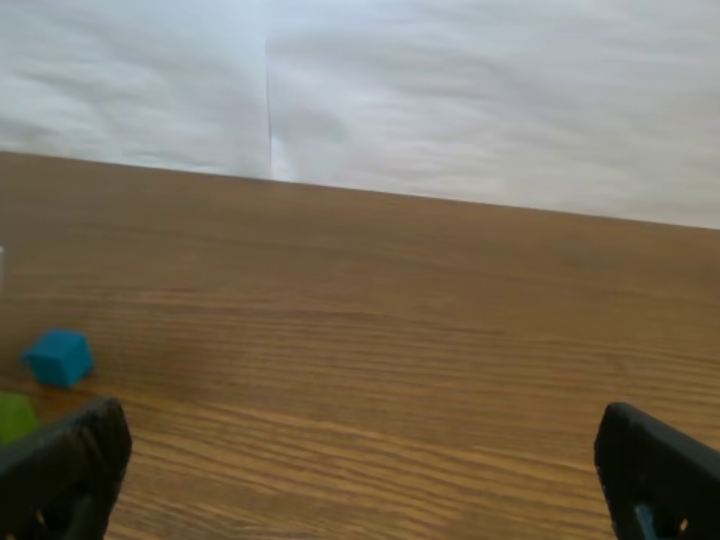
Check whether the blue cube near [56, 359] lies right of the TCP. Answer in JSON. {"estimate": false}
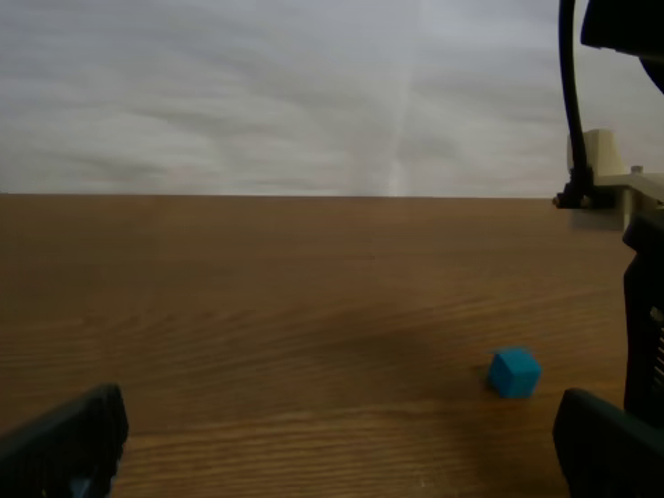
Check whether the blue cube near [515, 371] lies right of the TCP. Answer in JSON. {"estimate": true}
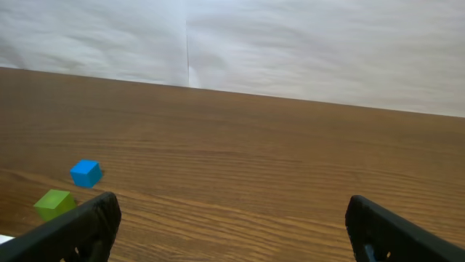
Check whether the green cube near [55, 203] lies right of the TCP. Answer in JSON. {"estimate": false}
